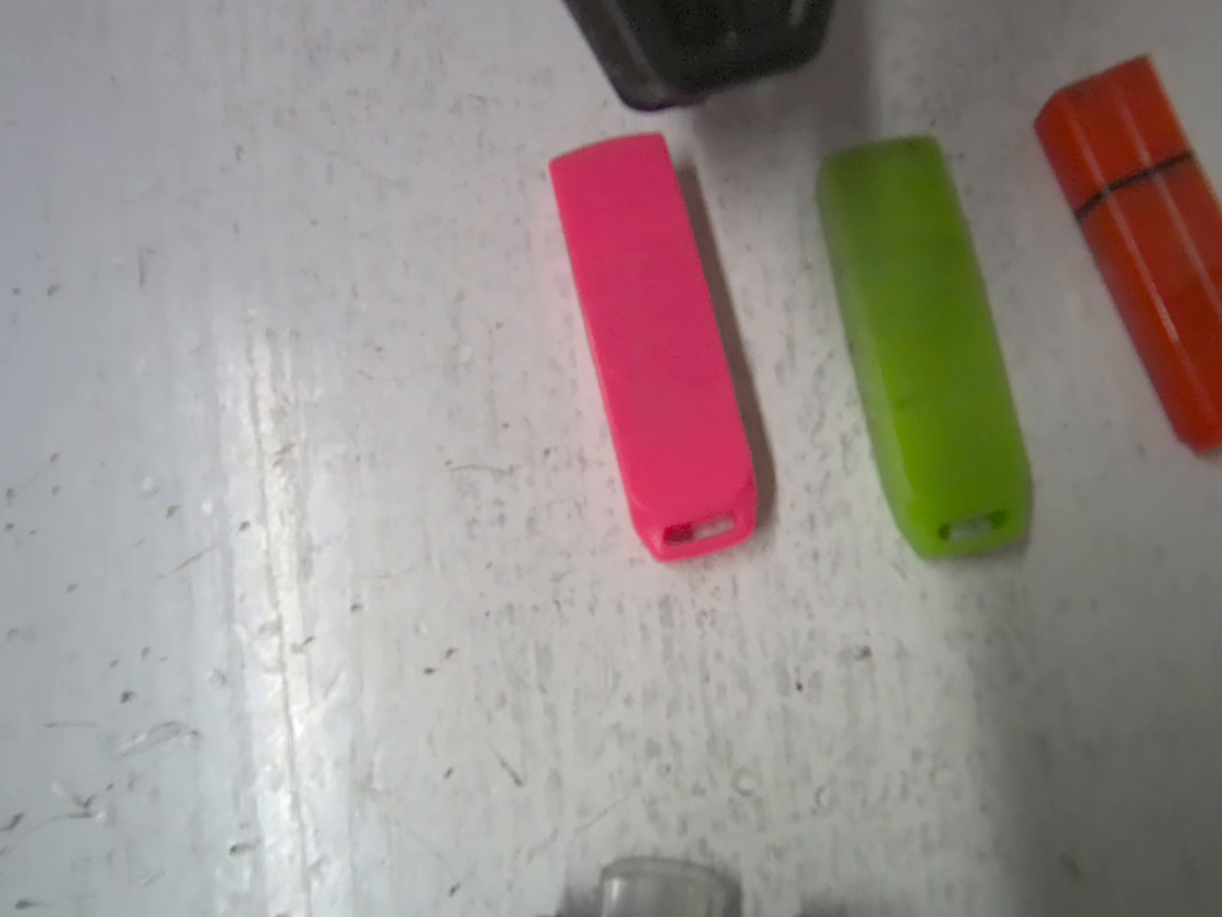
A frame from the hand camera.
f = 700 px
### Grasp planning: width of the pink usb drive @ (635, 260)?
18 millimeters

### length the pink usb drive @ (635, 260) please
57 millimeters

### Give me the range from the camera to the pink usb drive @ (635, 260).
98 millimeters

